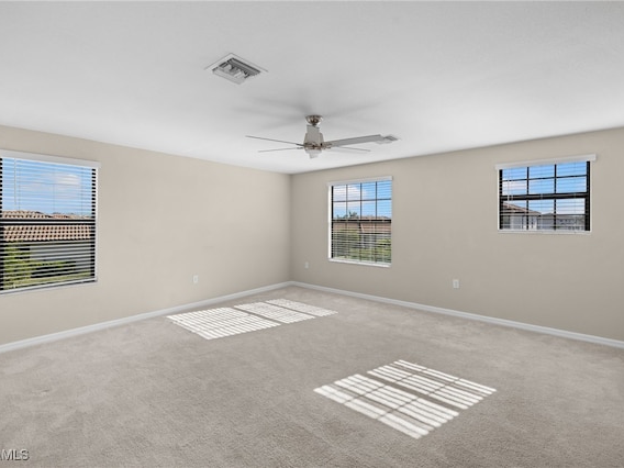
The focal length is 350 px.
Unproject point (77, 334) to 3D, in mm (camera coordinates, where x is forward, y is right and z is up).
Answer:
(4030, -2781, -1191)

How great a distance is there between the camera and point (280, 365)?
3273mm

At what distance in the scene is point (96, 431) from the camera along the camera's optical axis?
2198 mm

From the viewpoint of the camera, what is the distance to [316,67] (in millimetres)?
2296

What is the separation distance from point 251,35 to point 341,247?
4885 mm

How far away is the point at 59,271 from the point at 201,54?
3302mm

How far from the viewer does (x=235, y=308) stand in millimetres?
5352

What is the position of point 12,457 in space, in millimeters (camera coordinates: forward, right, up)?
(1942, -1718, -1282)

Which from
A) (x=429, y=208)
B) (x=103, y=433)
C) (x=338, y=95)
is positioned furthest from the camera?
(x=429, y=208)

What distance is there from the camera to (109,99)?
2.84 meters

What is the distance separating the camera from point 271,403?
2.58 metres

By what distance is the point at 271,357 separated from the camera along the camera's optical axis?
346 centimetres

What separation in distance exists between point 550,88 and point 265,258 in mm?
5023

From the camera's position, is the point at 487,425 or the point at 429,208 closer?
the point at 487,425

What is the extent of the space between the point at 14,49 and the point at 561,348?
528 centimetres

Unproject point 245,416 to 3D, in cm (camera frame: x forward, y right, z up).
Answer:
(240, -47, -127)

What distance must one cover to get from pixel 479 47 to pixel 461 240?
330cm

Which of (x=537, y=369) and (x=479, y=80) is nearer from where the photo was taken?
(x=479, y=80)

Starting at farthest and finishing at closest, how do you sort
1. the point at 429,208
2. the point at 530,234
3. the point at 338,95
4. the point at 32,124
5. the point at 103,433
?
the point at 429,208 > the point at 530,234 > the point at 32,124 > the point at 338,95 > the point at 103,433

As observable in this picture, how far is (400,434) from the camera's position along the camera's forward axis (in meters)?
2.23

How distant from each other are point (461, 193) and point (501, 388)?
2.82m

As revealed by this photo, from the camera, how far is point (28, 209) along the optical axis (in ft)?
12.1

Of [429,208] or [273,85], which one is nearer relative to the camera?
[273,85]
